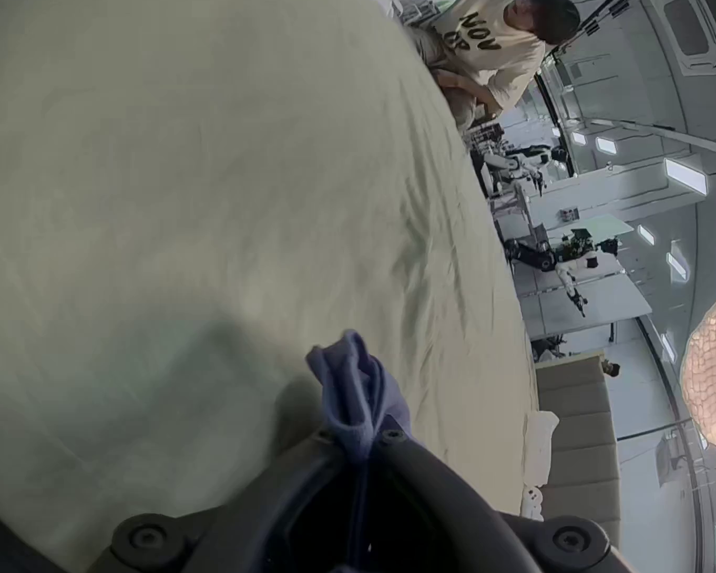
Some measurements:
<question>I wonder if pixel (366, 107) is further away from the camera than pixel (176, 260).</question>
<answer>yes</answer>
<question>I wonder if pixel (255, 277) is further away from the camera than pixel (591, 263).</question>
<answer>no</answer>
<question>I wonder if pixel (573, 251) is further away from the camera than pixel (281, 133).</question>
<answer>yes</answer>
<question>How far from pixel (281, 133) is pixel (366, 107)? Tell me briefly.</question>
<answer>I get 0.144 m.</answer>
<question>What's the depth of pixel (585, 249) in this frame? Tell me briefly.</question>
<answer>Looks like 2.256 m.</answer>
